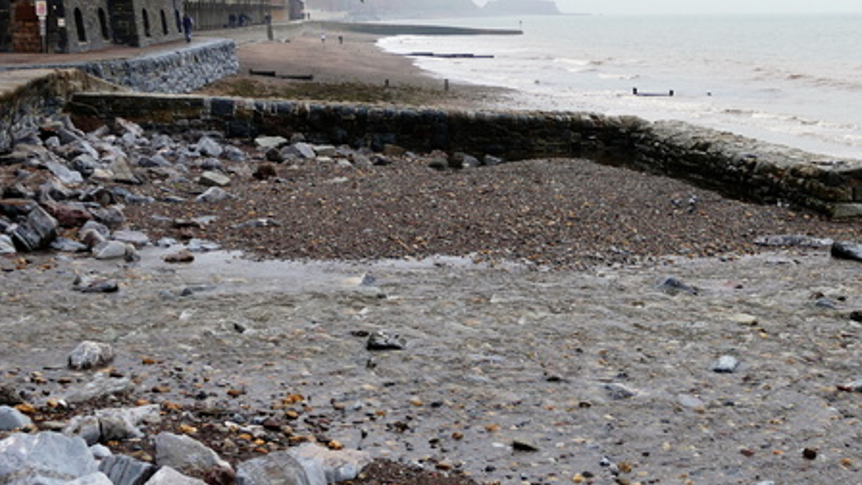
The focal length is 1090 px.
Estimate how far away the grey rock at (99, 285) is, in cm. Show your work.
Edges: (72, 284), (119, 285)
Actual size: about 36.0 cm
Apparent size = sqrt((119 - 72)^2 + (285 - 284)^2) = 47 px
Distance from the camera = focal length * actual size / apparent size = 1090 * 36.0 / 47 = 834.9 cm
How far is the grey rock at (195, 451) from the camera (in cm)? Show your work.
Edges: (153, 448), (227, 462)
Actual size: about 33.1 cm
Apparent size = sqrt((227 - 153)^2 + (462 - 448)^2) = 75 px
Distance from the camera = focal length * actual size / apparent size = 1090 * 33.1 / 75 = 481.1 cm
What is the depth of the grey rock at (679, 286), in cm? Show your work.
Edges: (660, 284), (699, 290)
Actual size: about 32.5 cm
Apparent size = sqrt((699 - 660)^2 + (290 - 284)^2) = 39 px
Distance from the camera = focal length * actual size / apparent size = 1090 * 32.5 / 39 = 908.3 cm
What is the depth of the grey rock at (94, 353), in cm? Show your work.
Edges: (67, 358), (115, 355)
Actual size: about 28.5 cm
Apparent size = sqrt((115 - 67)^2 + (358 - 355)^2) = 48 px
Distance from the camera = focal length * actual size / apparent size = 1090 * 28.5 / 48 = 647.2 cm
